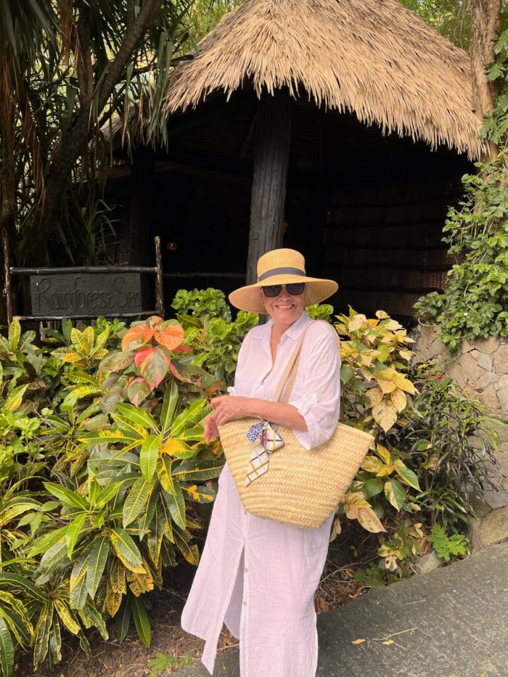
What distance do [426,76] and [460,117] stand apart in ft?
1.49

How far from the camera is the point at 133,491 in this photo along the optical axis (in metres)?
1.79

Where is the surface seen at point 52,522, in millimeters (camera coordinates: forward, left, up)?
(1998, 802, -733)

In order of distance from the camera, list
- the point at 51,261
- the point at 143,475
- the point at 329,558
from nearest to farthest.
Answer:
the point at 143,475 < the point at 329,558 < the point at 51,261

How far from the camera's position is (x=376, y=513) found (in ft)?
7.50

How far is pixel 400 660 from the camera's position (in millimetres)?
1820

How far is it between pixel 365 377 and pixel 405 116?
2.35 metres

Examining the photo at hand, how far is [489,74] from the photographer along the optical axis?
3.95m

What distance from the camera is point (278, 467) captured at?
138 centimetres

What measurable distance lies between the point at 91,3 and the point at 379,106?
1.98 m

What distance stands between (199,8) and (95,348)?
333 inches

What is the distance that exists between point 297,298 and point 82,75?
102 inches

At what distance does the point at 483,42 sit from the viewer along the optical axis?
3.97 metres

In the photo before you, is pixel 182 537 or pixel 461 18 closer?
pixel 182 537

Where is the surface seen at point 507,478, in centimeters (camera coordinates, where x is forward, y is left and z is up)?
(296, -149, -83)

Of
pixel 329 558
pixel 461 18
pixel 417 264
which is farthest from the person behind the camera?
pixel 417 264

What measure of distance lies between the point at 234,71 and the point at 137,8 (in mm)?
749

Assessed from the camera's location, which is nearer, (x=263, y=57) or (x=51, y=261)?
(x=263, y=57)

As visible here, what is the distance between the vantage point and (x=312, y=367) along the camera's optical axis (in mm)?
1391

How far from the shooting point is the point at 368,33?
13.2 ft

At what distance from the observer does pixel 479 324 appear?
3.56 m

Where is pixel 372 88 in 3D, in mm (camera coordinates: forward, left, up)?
(3520, -830, 1754)

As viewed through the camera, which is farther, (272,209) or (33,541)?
(272,209)
